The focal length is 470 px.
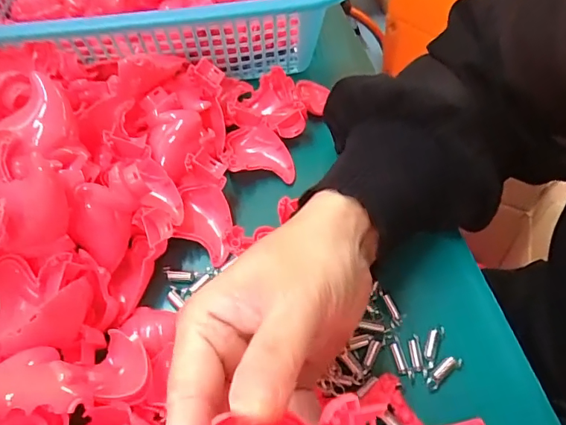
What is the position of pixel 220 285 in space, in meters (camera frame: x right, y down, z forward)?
(-0.026, 0.031, 0.199)

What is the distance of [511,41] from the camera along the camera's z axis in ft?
0.896

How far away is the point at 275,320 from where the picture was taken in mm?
170

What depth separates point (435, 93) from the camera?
274 mm

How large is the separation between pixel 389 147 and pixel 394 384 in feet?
0.460

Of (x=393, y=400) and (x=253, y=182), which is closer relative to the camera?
(x=393, y=400)

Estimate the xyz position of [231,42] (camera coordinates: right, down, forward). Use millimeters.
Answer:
(-43, -141, 388)

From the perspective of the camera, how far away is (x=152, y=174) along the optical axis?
33.0 centimetres

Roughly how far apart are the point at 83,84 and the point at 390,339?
0.275 m

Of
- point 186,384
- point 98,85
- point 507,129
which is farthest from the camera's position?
point 98,85

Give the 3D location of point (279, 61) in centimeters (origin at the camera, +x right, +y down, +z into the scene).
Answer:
(-0.3, -13.7, 42.5)

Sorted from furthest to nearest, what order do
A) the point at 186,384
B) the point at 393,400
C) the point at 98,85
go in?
1. the point at 98,85
2. the point at 393,400
3. the point at 186,384

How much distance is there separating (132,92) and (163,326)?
16.2 centimetres

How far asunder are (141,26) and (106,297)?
201 millimetres

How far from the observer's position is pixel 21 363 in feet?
0.735

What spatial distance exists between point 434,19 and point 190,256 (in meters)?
0.928

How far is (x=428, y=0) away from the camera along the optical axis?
3.209 feet

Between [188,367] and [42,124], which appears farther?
[42,124]

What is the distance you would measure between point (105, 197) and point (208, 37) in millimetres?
166

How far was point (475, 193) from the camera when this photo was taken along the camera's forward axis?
1.003 feet

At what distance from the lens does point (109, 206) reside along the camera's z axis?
292mm

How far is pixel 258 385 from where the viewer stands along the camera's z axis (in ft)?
0.485

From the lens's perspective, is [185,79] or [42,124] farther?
[185,79]
